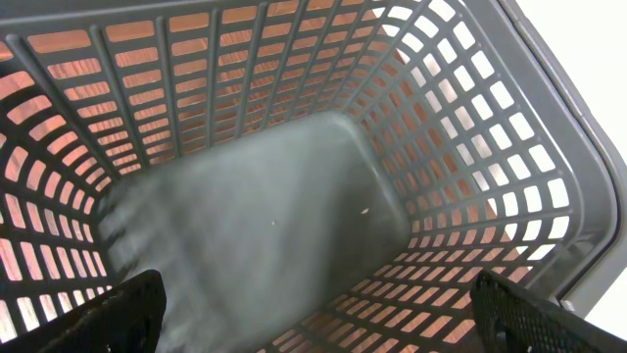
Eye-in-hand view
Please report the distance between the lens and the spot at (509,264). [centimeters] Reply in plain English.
Close to 26.9 centimetres.
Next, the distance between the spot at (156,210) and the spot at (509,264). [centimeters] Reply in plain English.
Best guess: 36.1 centimetres.
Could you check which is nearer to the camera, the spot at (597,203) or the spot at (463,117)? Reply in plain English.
The closer one is the spot at (597,203).
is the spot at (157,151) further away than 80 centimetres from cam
nope
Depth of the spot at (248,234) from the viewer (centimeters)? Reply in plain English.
38.9 centimetres.
